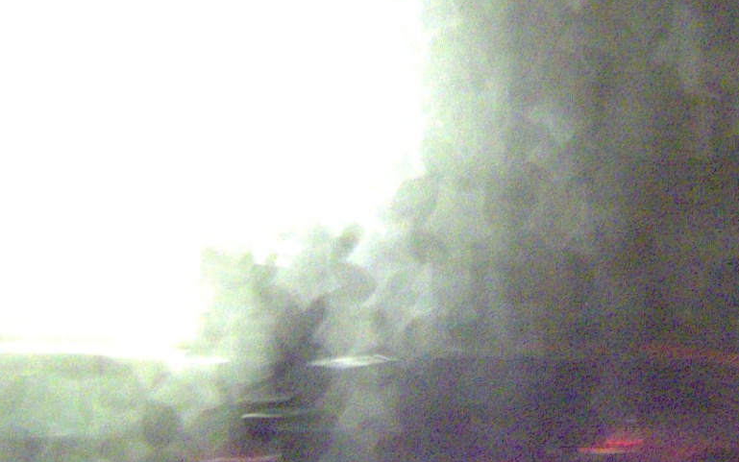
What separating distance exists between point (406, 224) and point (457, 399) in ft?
44.9

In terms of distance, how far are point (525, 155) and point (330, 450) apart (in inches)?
503

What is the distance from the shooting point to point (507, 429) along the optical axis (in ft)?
21.3

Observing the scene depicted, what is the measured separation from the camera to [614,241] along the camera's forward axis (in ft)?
67.1

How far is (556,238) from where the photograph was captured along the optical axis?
62.7 ft

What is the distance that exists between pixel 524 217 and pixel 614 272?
3173 mm

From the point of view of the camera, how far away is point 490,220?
18.4 m

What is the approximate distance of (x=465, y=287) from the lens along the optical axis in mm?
18823

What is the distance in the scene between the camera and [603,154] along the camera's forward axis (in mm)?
20208

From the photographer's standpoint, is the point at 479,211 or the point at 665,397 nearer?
the point at 665,397

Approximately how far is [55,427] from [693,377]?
600cm

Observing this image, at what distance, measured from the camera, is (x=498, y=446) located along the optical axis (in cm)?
644

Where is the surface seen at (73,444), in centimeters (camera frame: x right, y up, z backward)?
(-145, -100, -456)

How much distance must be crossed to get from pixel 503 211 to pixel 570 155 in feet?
7.47

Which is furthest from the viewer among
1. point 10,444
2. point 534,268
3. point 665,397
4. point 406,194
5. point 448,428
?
point 406,194

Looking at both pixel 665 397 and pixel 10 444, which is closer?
pixel 10 444

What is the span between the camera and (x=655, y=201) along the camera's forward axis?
21.5 meters

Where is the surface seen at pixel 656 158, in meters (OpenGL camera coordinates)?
(6.33, 1.50, -21.47)

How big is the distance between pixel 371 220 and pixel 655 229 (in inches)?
250

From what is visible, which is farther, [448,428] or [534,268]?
[534,268]

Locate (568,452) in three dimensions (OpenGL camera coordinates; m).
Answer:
(1.35, -1.45, -6.38)

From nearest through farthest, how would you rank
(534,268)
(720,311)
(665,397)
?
1. (665,397)
2. (720,311)
3. (534,268)

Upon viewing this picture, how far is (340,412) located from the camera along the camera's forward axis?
6.59 metres
